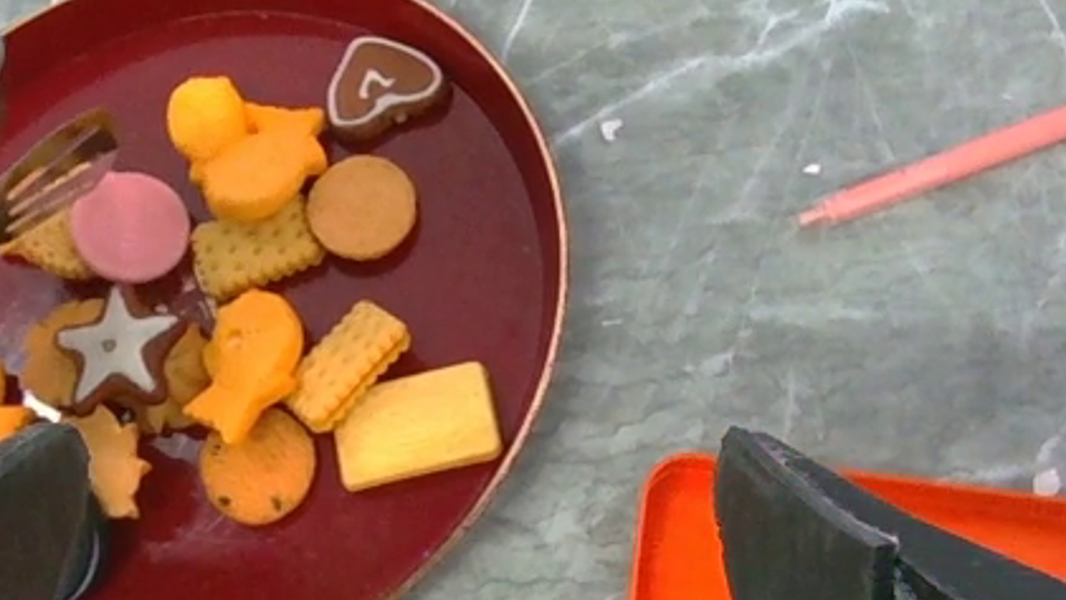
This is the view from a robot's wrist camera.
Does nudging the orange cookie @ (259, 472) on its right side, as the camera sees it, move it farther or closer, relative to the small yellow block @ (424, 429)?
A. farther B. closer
A
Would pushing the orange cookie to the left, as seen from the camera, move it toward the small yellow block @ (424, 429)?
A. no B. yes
A
